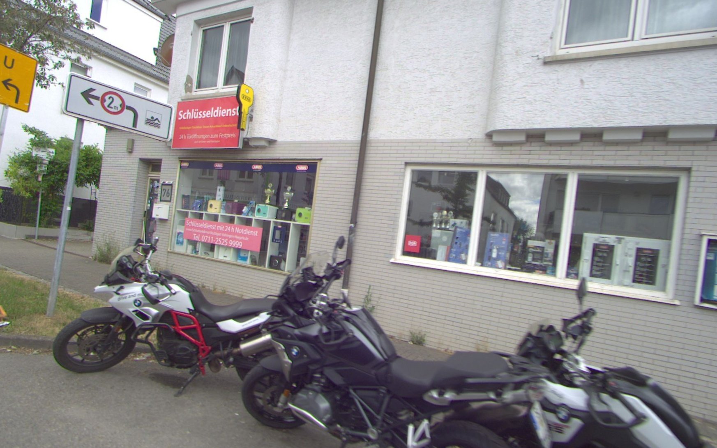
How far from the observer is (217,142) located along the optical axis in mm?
8135

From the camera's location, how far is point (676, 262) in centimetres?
476

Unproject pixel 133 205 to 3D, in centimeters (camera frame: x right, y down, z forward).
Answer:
(-550, -44, 984)

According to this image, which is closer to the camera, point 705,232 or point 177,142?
point 705,232

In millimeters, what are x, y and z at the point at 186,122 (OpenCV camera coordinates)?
(-3664, -2079, 8664)

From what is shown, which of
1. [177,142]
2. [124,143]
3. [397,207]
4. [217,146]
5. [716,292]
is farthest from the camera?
[124,143]

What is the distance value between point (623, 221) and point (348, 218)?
17.5 ft

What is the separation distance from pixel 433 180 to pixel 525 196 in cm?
202

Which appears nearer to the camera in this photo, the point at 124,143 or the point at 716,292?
the point at 716,292

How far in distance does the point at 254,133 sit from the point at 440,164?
3683 millimetres

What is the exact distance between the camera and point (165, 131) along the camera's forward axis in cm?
565

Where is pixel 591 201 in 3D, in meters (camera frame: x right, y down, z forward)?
(4.71, -0.43, 8.34)

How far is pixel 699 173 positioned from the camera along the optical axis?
4.68m

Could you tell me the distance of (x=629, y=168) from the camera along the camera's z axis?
505 centimetres

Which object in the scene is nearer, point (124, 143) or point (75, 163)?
point (124, 143)

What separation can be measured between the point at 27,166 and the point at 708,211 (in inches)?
691

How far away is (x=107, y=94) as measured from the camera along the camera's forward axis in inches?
204

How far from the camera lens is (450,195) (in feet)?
32.1

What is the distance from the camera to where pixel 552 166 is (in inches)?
215

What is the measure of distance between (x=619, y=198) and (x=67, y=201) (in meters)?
18.3

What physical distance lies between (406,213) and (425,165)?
2.54 ft

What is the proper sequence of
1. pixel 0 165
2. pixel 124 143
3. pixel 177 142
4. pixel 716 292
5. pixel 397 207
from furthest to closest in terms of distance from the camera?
pixel 0 165
pixel 124 143
pixel 177 142
pixel 397 207
pixel 716 292

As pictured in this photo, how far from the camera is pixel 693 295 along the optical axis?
4.59 m
